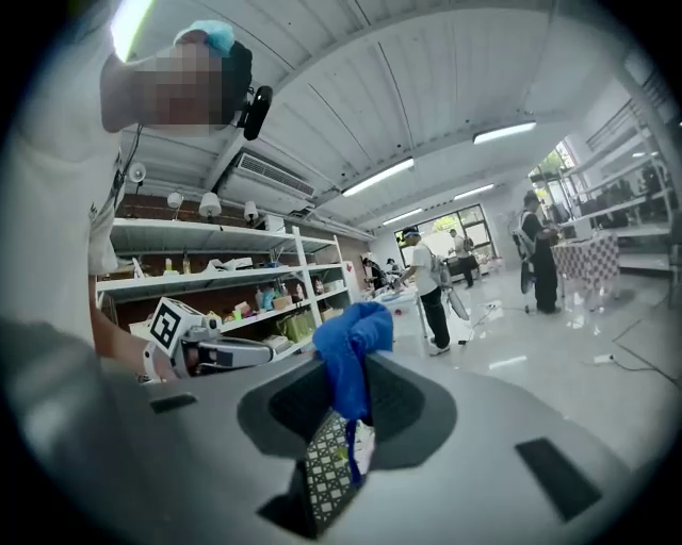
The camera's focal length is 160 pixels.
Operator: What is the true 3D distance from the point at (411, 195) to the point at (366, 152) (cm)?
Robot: 237 cm
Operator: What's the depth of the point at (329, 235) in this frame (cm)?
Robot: 424 cm
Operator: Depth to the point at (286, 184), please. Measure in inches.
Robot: 79 in
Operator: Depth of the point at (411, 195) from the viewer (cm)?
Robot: 399 cm
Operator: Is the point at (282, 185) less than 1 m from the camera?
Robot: no
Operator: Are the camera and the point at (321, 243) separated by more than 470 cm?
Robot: no
